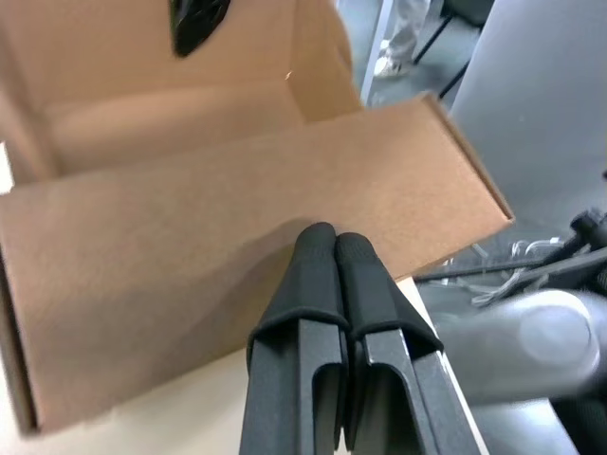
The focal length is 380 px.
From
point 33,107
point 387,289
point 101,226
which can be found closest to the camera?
point 387,289

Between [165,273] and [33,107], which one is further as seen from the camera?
[33,107]

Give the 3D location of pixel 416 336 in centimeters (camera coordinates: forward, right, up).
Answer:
(6.5, 2.0, -1.9)

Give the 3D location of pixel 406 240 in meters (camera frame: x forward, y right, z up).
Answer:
(0.120, 0.033, -0.004)

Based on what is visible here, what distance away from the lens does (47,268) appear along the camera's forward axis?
9.3cm

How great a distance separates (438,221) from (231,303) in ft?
0.238

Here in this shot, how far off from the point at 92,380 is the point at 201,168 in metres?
0.065

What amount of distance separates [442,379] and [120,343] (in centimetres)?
7.1

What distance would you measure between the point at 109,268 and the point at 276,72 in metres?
0.239

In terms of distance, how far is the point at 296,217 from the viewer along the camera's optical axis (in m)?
0.114

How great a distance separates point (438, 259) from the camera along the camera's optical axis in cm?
12.0

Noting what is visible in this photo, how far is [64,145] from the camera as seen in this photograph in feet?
0.796

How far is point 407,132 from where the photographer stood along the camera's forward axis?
0.467ft

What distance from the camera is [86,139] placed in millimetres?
247

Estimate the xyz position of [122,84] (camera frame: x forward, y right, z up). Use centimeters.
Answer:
(24.8, -12.0, 9.6)

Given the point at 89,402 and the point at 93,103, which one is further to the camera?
the point at 93,103

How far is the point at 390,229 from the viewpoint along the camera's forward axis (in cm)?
12.0

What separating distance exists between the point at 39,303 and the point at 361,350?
0.256 ft

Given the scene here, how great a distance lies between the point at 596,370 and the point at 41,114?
1.464 ft

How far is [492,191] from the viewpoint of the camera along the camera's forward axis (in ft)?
0.444

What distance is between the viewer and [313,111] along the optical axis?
0.935ft

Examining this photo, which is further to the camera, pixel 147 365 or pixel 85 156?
pixel 85 156

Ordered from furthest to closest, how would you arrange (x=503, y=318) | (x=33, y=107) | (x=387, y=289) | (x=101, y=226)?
(x=503, y=318) → (x=33, y=107) → (x=101, y=226) → (x=387, y=289)
